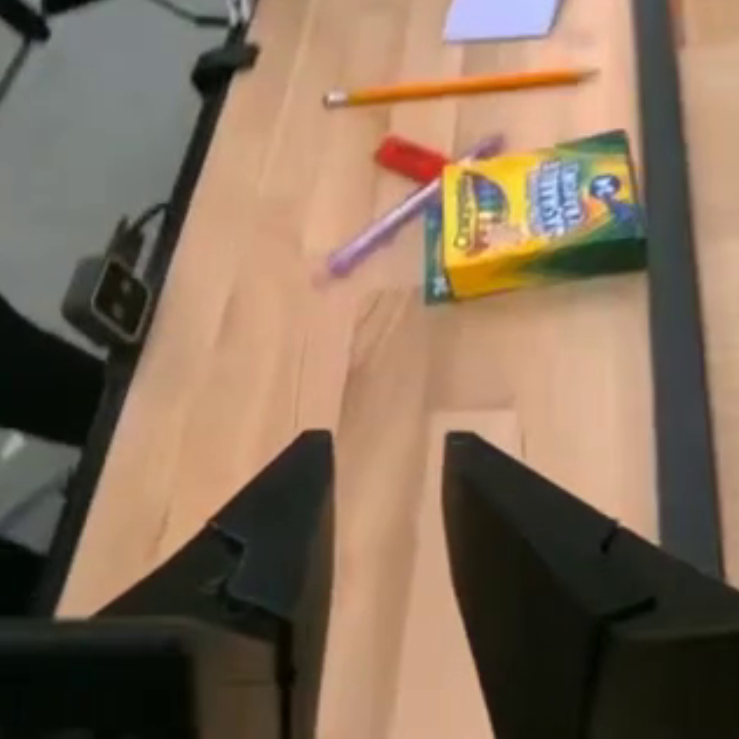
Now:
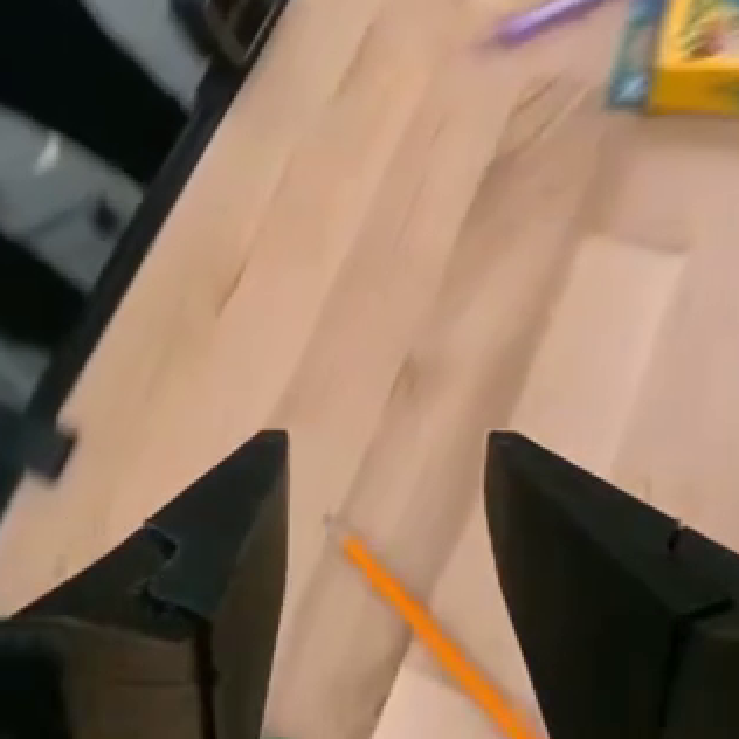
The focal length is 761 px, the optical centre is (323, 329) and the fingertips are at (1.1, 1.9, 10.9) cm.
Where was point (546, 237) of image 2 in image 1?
[406, 422]
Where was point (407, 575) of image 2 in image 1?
out of view
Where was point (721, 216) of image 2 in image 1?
[530, 368]
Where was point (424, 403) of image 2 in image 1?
[342, 592]
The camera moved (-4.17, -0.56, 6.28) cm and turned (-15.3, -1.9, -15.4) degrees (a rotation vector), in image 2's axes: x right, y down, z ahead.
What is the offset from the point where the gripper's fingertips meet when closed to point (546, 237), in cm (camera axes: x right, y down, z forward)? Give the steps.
Match in image 1: (406, 422)
Lens distortion: small
Without the rotation = (406, 422) rotated by (15.3, 1.9, 15.4) degrees = (431, 242)
Disparity in x = 431 − 546 = -115 px
Pixels from centre = 431 − 323 = 108 px
Depth = (focal length × move right − pixels from centre × move ahead) / disparity = (761 × (-4.17) − 108 × 6.28) / (-115) = (-3173.37 − 678.24) / (-115) = -3851.61 / (-115) = 33.5 cm
Right of the camera = (x − centre x) × depth / focal length = (546 − 323) × 33.5 / 761 = 9.8 cm
Down from the camera = (y − centre y) × depth / focal length = (237 − 329) × 33.5 / 761 = -4.0 cm
From the fingertips = (right, down, depth) − fingertips = (9.8, -4.0, 33.5) − (1.1, 1.9, 10.9) = (8.7, -5.9, 22.6) cm
Between the fingers? no
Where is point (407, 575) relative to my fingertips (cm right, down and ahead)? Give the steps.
Match in image 1: out of view, so can't triangulate
Depth by eye ≈ 28.7 cm
Right of the camera = (x − centre x) × depth / focal length = (407 − 323) × 28.7 / 761 = 3.2 cm
Down from the camera = (y − centre y) × depth / focal length = (575 − 329) × 28.7 / 761 = 9.3 cm
From the fingertips = (right, down, depth) − fingertips = (3.2, 9.3, 28.7) − (1.1, 1.9, 10.9) = (2.1, 7.4, 17.8) cm
Between the fingers? no
